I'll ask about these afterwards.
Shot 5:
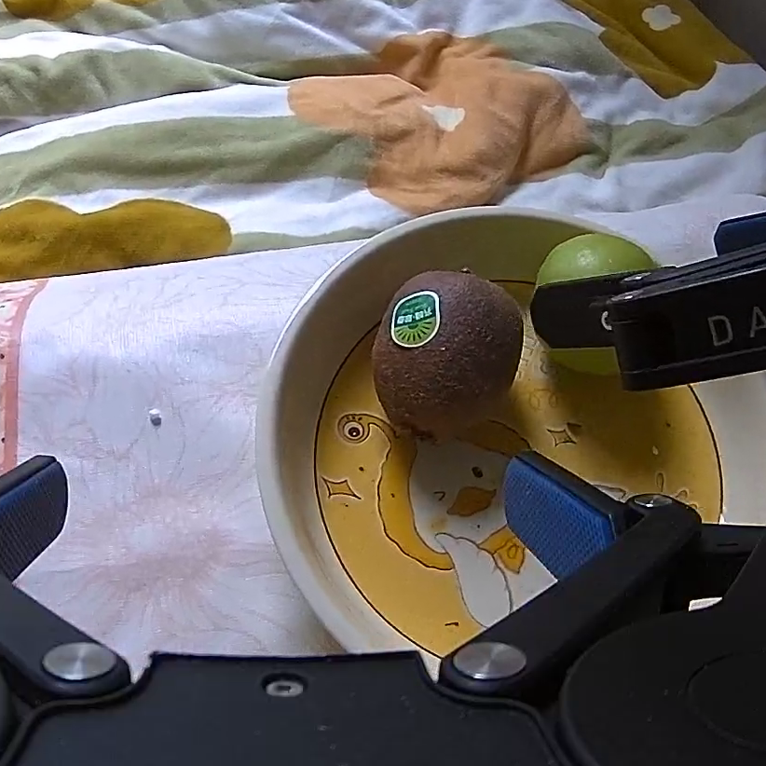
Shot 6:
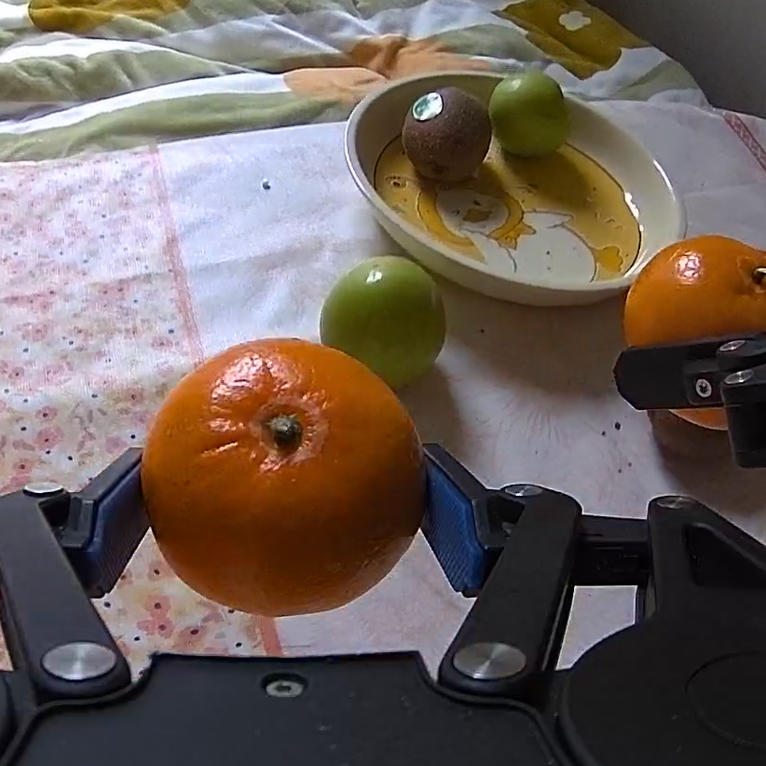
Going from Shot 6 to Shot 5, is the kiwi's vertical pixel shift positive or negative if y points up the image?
negative
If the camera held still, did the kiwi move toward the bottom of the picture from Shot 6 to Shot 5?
yes
